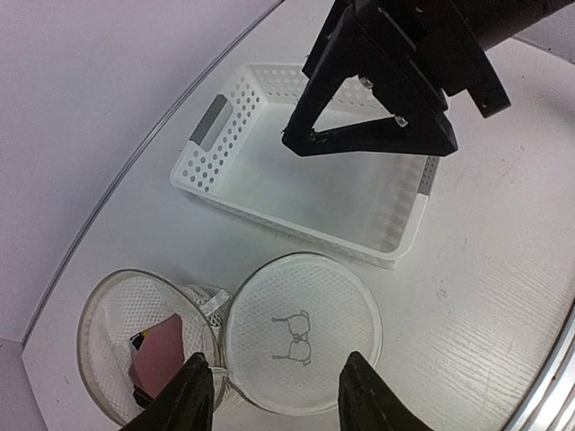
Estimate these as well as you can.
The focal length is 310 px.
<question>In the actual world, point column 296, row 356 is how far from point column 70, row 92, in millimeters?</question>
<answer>Roughly 567 millimeters.</answer>
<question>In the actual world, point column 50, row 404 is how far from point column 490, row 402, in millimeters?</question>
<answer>Roughly 727 millimeters.</answer>
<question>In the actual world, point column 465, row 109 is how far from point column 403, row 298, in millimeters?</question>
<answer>Roughly 260 millimeters.</answer>
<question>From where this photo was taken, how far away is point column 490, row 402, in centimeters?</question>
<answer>The depth is 21.1 centimeters.</answer>
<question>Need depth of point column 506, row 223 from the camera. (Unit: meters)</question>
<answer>I'd estimate 0.274 meters.</answer>
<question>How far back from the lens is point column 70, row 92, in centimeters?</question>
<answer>44.6 centimeters.</answer>
